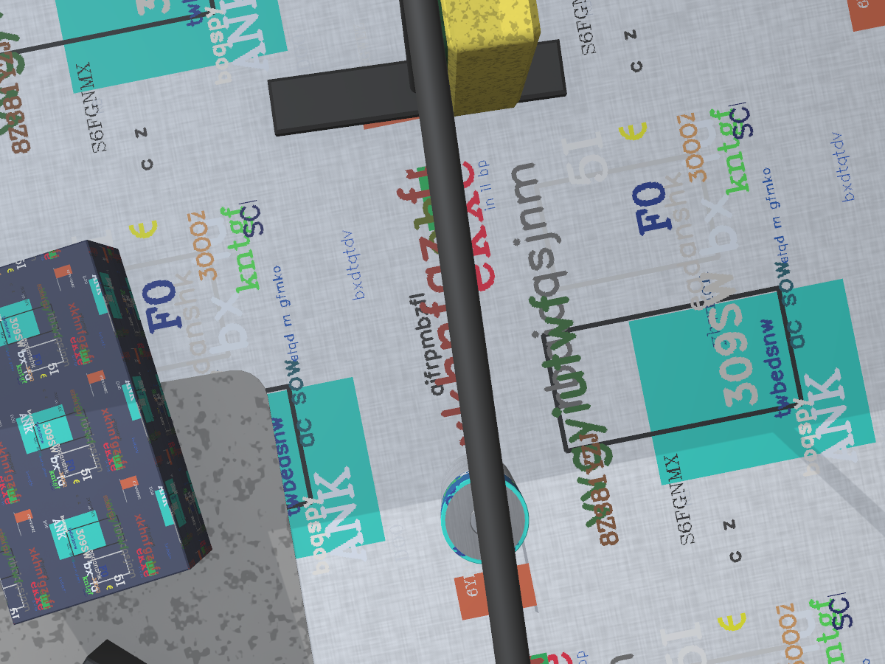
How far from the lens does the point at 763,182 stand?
0.748 metres

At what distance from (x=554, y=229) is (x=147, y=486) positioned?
257mm

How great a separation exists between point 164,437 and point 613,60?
31.7 cm

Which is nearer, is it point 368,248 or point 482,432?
point 482,432

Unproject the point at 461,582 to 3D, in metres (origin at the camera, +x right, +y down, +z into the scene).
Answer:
(0.010, 0.137, 0.746)

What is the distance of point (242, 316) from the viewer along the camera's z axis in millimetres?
747

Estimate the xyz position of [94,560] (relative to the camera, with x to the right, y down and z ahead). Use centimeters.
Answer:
(-17.3, 11.4, 67.8)

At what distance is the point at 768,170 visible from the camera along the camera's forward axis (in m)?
0.748

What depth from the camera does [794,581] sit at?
74.6 cm

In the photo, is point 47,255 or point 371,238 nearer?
point 47,255

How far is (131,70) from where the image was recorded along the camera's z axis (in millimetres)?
749

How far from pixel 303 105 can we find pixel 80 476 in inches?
8.99

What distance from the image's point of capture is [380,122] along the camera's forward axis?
0.746m

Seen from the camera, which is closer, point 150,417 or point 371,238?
point 150,417

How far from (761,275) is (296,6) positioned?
0.295m

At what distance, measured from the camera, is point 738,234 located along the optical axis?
74.8 cm

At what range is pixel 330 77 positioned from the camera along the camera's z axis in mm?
737
